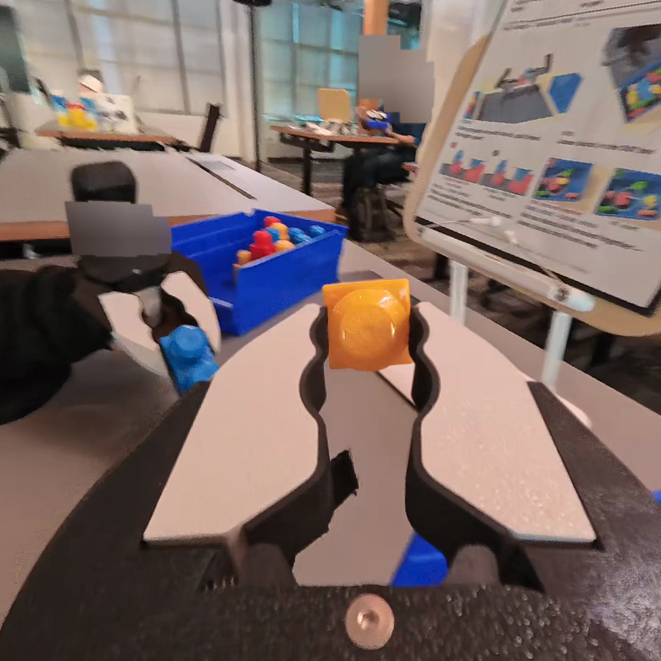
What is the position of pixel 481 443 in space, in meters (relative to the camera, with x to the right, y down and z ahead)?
(0.030, 0.022, 0.076)

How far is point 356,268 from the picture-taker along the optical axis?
0.843 metres

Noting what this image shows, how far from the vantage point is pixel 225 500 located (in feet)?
0.228

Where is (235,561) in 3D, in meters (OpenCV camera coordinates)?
(-0.014, 0.036, 0.065)

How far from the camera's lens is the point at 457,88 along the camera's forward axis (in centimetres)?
45.9

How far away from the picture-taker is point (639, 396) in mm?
1643

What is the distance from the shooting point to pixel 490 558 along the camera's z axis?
0.185ft

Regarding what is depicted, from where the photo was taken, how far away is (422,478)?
70 millimetres

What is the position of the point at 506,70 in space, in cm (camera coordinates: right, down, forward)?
(18.1, -26.4, 40.2)

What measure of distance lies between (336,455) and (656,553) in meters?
0.336

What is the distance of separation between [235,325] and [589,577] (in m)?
0.527

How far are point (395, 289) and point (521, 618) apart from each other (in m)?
0.099

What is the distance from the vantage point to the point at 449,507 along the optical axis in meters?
0.066

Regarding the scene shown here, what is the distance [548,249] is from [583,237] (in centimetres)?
3.0

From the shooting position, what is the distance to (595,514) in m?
0.061

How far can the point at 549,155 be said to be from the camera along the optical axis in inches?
13.70
